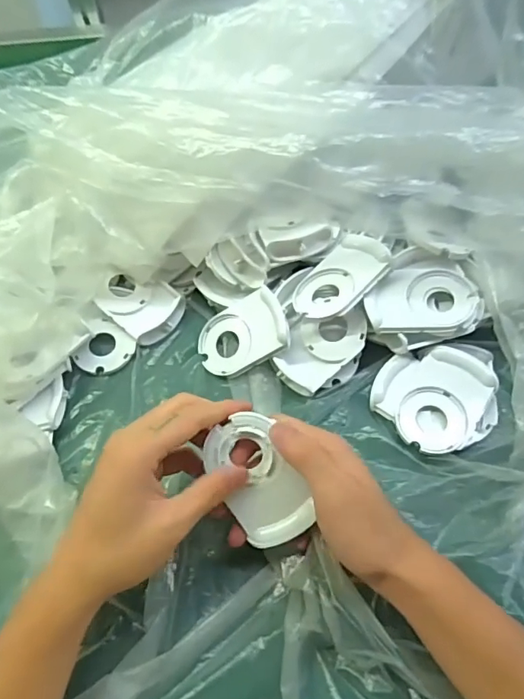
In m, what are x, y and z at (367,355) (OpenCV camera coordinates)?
(0.087, 0.005, 0.410)

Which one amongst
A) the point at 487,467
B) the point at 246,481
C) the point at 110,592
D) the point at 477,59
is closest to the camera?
the point at 110,592

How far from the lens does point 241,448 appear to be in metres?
0.320

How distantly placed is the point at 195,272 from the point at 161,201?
0.088 meters

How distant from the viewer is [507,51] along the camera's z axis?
40.8cm

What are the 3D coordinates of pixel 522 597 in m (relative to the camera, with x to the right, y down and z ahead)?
(0.165, 0.157, 0.315)

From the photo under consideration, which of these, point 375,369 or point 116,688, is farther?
point 375,369

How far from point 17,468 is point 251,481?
16.7cm

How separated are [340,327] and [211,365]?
11.4cm

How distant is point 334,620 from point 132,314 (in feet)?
0.947

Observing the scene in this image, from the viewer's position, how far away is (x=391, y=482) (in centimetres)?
35.7

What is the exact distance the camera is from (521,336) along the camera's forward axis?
35.4 cm

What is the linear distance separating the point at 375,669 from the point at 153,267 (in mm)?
344

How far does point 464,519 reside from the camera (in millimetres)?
344

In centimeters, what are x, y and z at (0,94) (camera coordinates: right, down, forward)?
(-19.5, -18.9, 37.0)

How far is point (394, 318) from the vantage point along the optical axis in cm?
38.8

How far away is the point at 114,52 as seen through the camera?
43.8 cm

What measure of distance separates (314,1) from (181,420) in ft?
1.113

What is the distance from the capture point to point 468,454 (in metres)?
0.368

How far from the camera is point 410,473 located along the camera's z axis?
0.362 m

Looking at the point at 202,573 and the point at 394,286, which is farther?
the point at 394,286

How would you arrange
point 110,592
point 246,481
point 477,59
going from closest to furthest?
point 110,592 < point 246,481 < point 477,59

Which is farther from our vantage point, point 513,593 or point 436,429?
point 436,429
